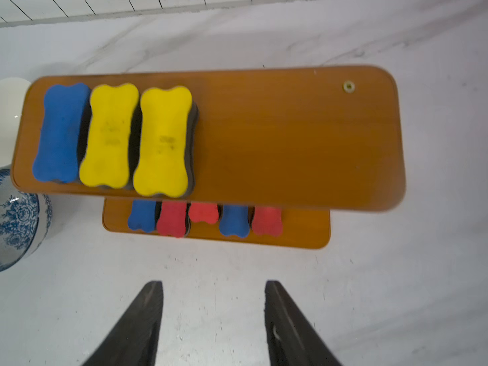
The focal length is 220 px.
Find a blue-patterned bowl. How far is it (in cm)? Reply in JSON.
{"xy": [5, 216], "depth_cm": 32.4}
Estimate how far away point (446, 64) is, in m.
0.297
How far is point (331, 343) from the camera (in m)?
0.254
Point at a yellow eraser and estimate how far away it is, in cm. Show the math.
Pixel: (113, 101)
Endpoints: (103, 185), (114, 87)
Size in pixels = √((114 - 103)² + (185 - 87)²) = 99 px
True size ≈ 6.8 cm
Distance from the camera = focal length · true size / size in pixels = 220 · 6.8 / 99 = 15.1 cm
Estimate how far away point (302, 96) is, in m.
0.166
